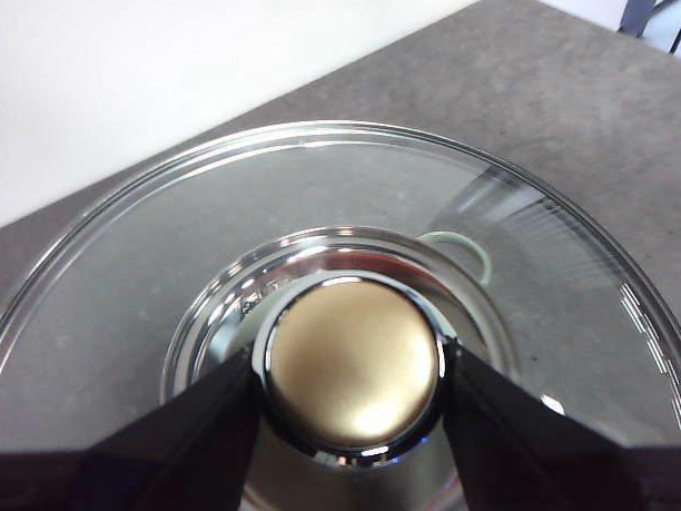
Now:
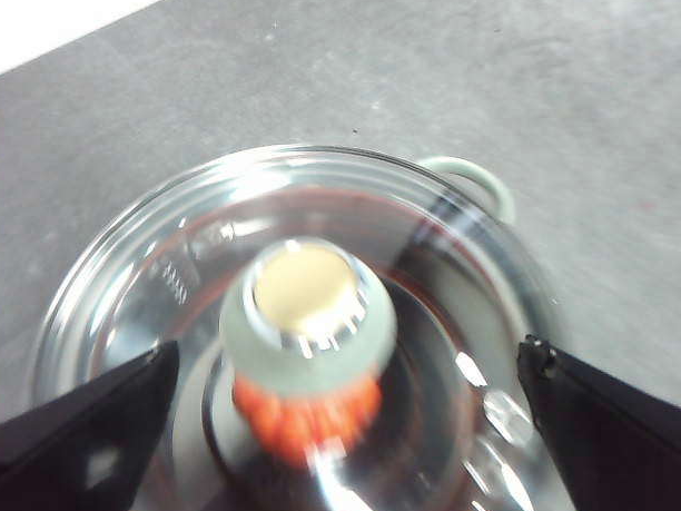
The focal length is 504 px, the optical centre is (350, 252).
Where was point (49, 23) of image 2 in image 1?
[159, 137]
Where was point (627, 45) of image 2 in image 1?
[612, 142]
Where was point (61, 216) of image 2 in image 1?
[165, 278]
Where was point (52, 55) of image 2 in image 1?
[160, 159]
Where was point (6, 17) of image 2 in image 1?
[129, 133]
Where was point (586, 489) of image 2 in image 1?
on the gripper
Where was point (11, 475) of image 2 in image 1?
on the gripper
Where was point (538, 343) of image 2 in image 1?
on the gripper
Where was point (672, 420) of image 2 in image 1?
on the gripper
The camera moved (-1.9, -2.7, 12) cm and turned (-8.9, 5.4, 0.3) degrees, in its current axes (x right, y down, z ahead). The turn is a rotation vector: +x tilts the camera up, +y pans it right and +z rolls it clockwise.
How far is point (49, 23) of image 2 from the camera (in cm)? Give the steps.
Match in image 1: (159, 137)
Lens distortion: small
With the camera's turn undone = (159, 137) rotated by (8.9, -5.4, -0.3) degrees = (90, 45)
Disparity in x = 90 - 49 = 41 px
Pixels from centre = 90 - 350 = -260 px
Depth = (focal length × move right - pixels from centre × move ahead) / disparity = (504 × (-1.9) - (-260) × 12) / 41 = (-957.6 - (-3120)) / 41 = 2162.4 / 41 = 52.7 cm
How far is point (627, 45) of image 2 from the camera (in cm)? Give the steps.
Match in image 1: (612, 142)
Lens distortion: small
With the camera's turn undone = (612, 142) rotated by (8.9, -5.4, -0.3) degrees = (564, 62)
Disparity in x = 564 - 627 = -63 px
Pixels from centre = 564 - 350 = 214 px
Depth = (focal length × move right - pixels from centre × move ahead) / disparity = (504 × (-1.9) - 214 × 12) / (-63) = (-957.6 - 2568) / (-63) = -3525.6 / (-63) = 56.0 cm
